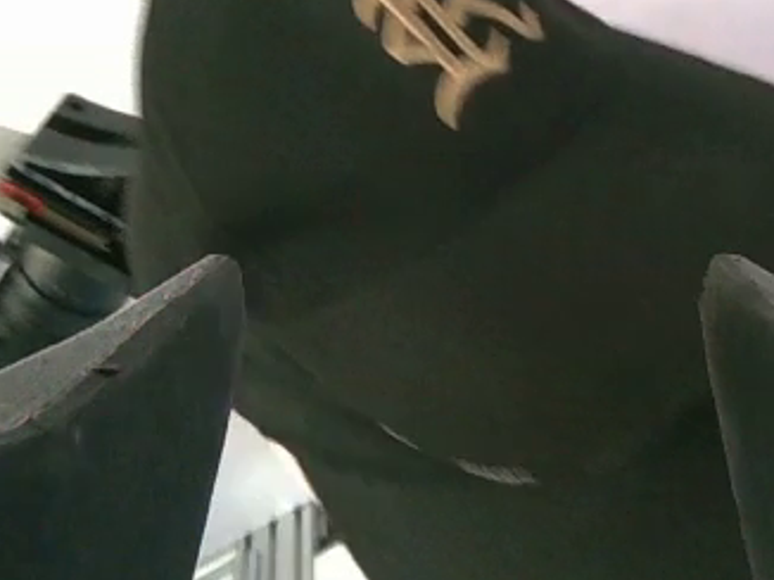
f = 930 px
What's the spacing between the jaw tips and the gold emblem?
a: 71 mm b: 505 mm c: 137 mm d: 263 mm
c: 137 mm
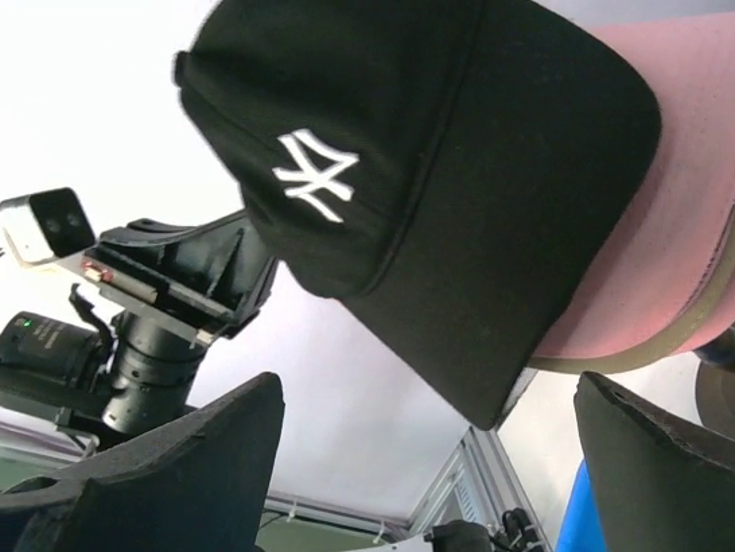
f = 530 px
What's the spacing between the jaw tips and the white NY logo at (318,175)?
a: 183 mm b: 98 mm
b: 98 mm
